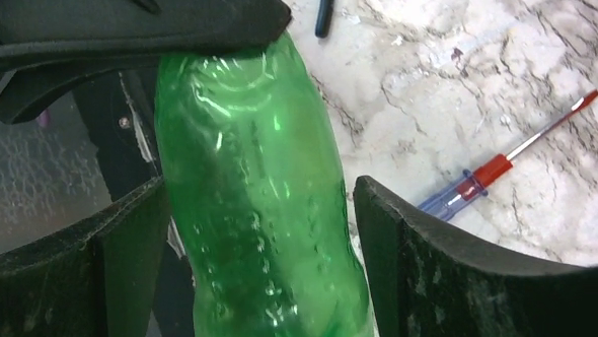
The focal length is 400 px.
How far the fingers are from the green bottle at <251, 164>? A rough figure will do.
I estimate 0.04 metres.
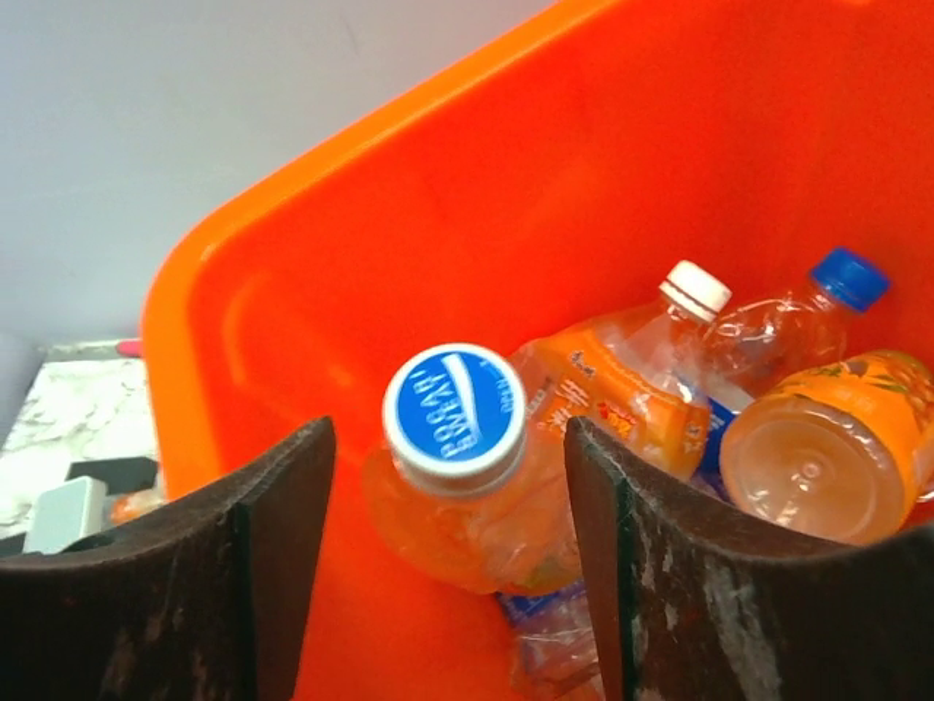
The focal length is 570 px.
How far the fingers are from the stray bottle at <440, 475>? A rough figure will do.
I estimate 0.02 metres.
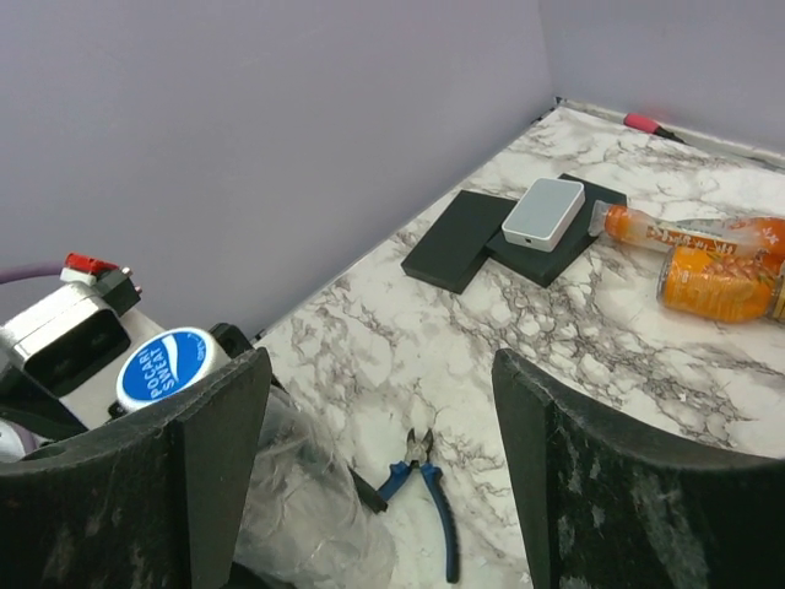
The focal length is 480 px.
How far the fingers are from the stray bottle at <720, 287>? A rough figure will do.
I estimate 0.44 metres.
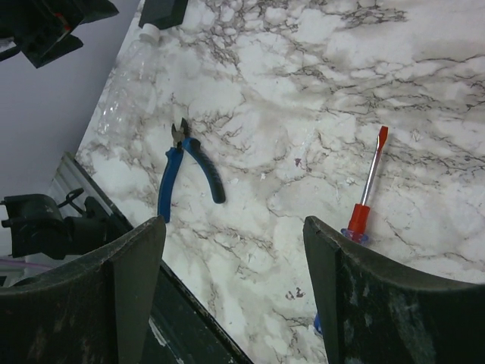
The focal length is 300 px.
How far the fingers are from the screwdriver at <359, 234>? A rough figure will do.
I estimate 0.15 metres.
